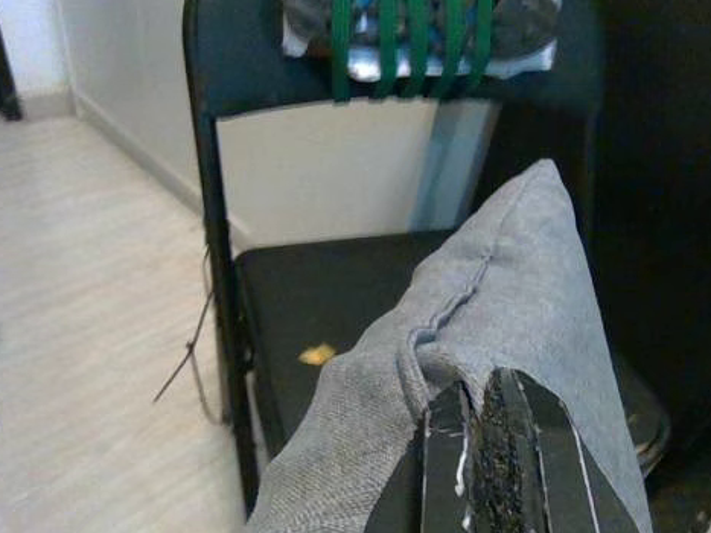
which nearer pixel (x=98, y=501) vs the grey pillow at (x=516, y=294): the grey pillow at (x=516, y=294)
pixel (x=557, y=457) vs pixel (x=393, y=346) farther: pixel (x=393, y=346)
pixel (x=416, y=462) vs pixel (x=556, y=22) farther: pixel (x=556, y=22)
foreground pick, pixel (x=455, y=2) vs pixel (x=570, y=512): pixel (x=570, y=512)
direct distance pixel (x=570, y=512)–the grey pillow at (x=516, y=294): 10cm
